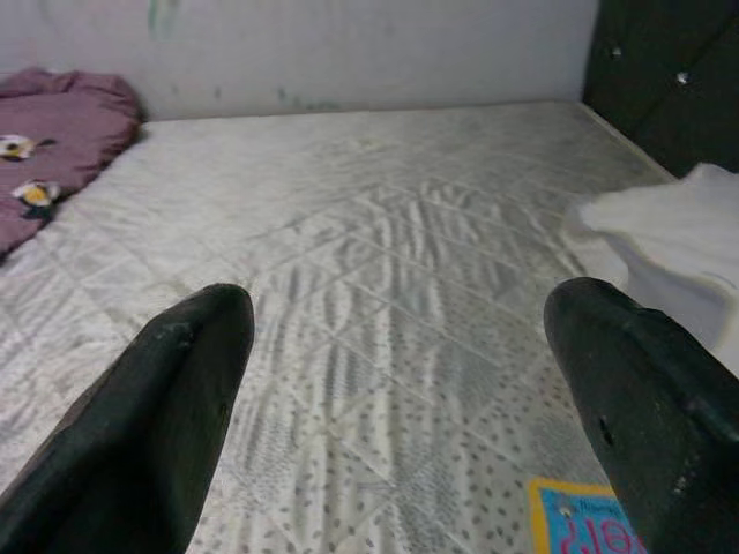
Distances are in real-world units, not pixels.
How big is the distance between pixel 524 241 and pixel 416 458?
16.83 inches

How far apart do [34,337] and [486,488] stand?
2.004 ft

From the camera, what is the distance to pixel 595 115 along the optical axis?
1.169m

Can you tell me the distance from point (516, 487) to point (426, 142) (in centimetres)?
84.2

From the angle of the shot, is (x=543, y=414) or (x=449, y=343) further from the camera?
(x=449, y=343)

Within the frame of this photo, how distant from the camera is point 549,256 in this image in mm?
719

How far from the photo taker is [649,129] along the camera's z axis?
3.171 feet

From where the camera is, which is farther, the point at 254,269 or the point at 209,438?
the point at 254,269

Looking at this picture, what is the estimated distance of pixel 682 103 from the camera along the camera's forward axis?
86.4 centimetres

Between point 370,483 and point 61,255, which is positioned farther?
point 61,255

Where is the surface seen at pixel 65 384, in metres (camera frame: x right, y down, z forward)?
(-0.368, 0.133, 0.565)

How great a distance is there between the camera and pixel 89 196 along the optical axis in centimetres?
98.1

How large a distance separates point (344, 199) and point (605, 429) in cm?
84.7

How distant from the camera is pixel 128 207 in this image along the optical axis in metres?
0.931

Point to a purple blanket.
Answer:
(58, 128)

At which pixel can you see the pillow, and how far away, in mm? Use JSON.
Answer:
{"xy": [681, 221], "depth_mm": 523}

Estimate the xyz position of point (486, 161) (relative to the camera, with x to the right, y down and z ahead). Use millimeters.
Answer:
(249, -244, 1006)

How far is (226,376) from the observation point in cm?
8.9

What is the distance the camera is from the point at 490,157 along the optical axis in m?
1.016
